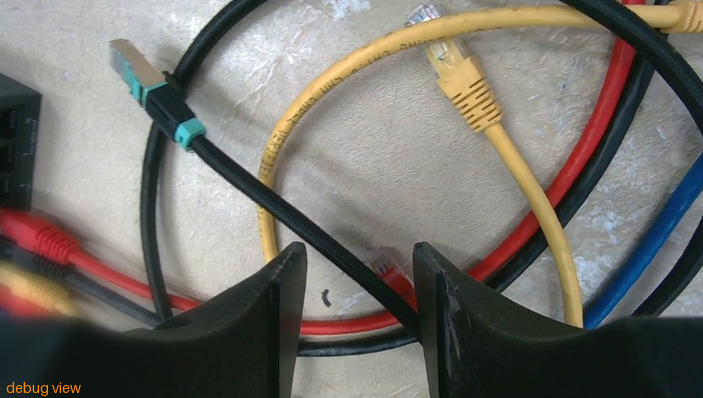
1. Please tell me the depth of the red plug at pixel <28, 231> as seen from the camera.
17.2 centimetres
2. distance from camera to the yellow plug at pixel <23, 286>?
18.3 centimetres
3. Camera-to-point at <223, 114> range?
15.3 centimetres
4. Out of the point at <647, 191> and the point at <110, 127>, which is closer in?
the point at <647, 191>
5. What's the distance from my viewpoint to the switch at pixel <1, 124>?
15.7 centimetres
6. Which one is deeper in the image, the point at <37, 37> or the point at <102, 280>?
the point at <102, 280>
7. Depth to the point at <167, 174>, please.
16.7 centimetres
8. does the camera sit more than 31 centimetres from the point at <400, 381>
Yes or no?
no
